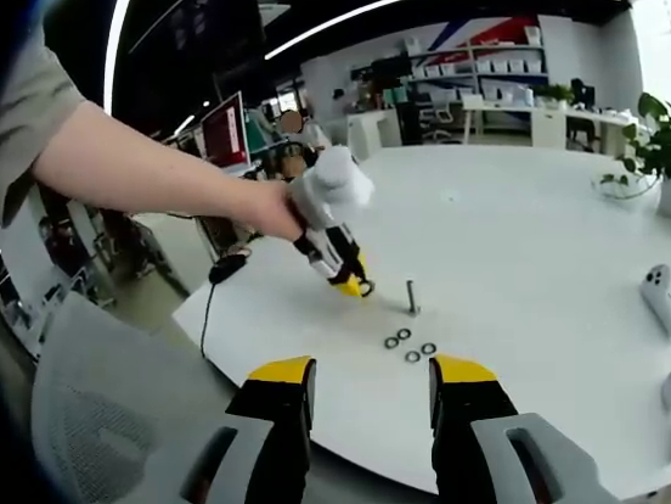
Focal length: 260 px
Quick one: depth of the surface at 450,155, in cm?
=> 88.9 centimetres
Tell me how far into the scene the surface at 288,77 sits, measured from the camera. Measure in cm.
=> 514.3 centimetres
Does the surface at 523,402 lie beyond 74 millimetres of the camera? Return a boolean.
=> true
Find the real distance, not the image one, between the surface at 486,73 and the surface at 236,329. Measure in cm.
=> 553.3 centimetres
